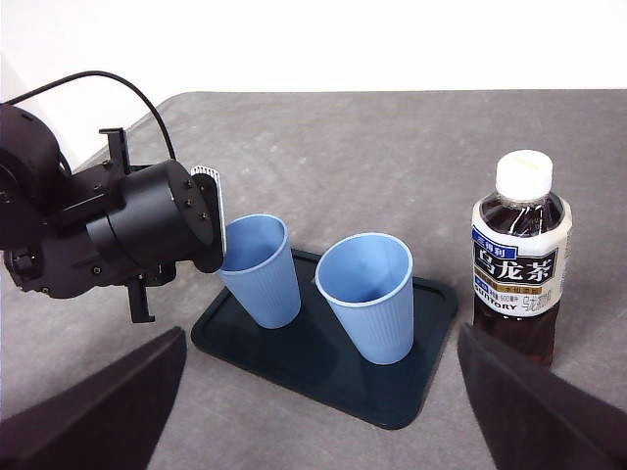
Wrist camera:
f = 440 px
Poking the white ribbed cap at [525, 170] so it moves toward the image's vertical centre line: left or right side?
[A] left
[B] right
B
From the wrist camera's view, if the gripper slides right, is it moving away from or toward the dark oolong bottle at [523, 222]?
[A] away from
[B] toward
B
